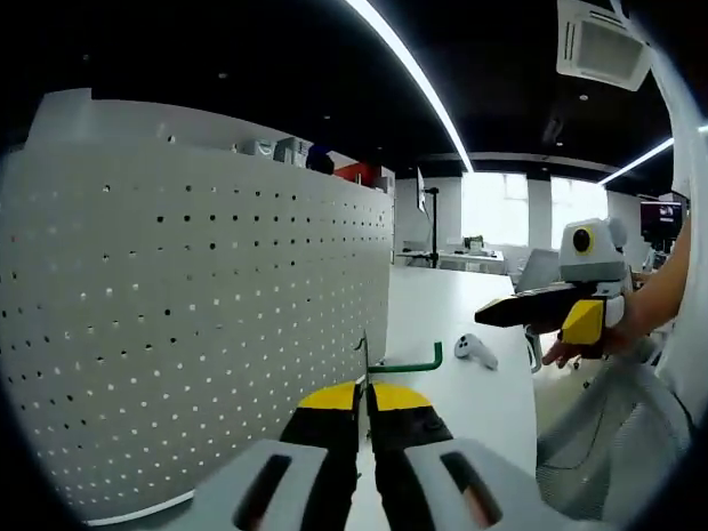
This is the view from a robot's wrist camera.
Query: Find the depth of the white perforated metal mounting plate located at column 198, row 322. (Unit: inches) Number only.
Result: 7.2
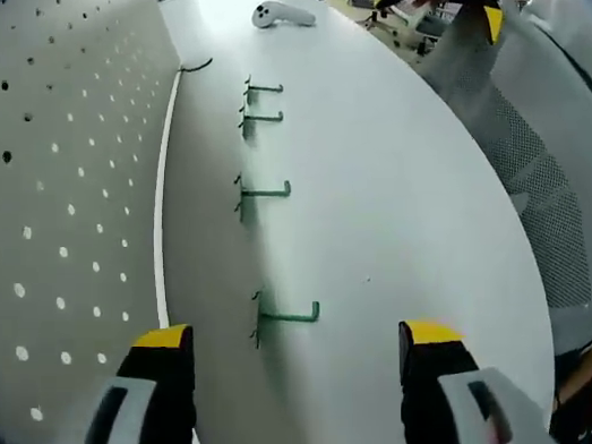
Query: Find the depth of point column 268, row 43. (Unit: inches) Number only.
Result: 12.8
